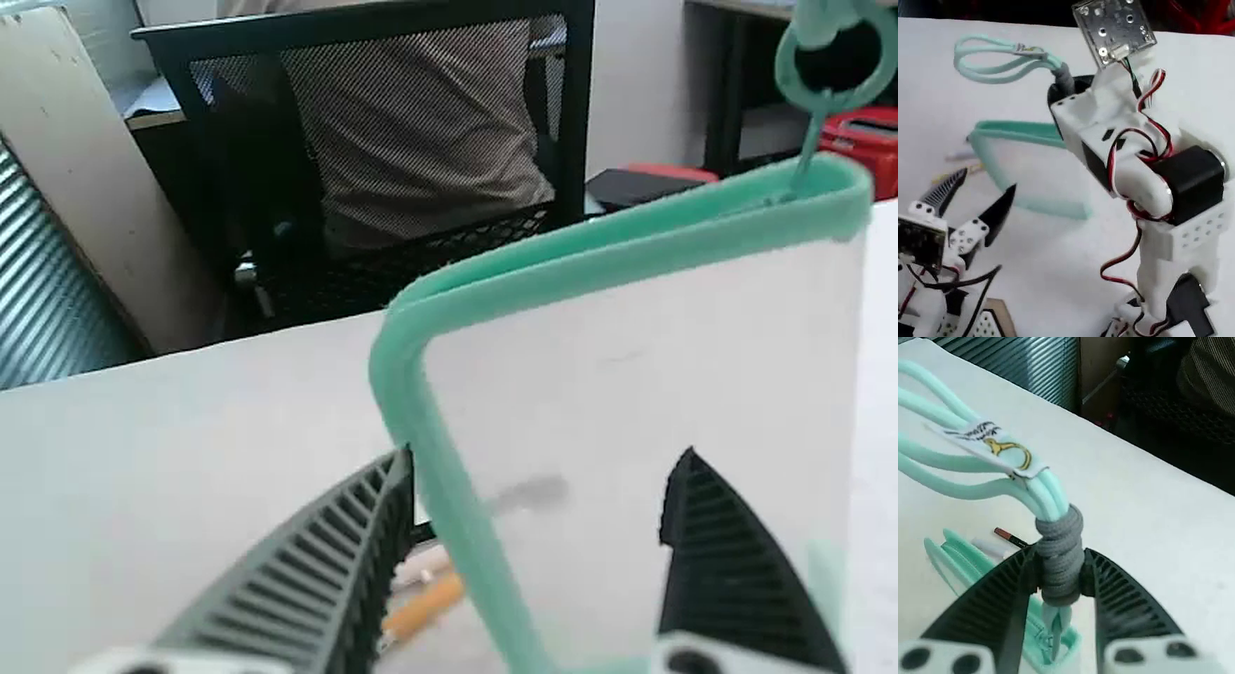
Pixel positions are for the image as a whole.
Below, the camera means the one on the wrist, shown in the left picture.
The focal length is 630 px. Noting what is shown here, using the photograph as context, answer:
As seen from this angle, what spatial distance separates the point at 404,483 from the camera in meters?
0.123

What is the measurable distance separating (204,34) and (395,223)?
295mm

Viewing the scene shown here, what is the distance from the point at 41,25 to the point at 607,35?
165.9cm

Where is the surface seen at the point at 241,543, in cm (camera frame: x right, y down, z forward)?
(-11.9, 11.7, 36.1)

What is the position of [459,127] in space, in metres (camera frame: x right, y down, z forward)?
(0.011, -0.247, 0.747)

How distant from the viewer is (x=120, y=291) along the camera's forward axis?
1061 mm

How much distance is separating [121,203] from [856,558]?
3.777 ft

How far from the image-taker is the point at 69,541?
382 millimetres

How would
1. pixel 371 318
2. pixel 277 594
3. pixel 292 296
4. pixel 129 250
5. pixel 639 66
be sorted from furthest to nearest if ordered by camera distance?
pixel 639 66 > pixel 129 250 > pixel 292 296 > pixel 371 318 > pixel 277 594

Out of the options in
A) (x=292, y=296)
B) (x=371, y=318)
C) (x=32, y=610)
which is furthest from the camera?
(x=292, y=296)

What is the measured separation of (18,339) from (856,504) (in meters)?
0.961

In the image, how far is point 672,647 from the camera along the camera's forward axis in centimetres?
7.6

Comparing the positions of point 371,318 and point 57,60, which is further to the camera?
point 57,60

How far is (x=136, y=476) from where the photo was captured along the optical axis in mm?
420

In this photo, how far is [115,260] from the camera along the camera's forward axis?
41.59 inches

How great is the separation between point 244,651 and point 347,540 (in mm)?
24

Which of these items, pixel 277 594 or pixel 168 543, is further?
pixel 168 543

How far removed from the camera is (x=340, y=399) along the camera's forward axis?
0.459 m

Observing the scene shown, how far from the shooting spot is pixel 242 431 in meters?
0.444

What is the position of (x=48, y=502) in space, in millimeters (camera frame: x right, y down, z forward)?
(-261, 107, 412)

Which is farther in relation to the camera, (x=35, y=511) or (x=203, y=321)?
(x=203, y=321)

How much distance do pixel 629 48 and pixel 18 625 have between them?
2.254 m

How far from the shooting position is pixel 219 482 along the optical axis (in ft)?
1.327
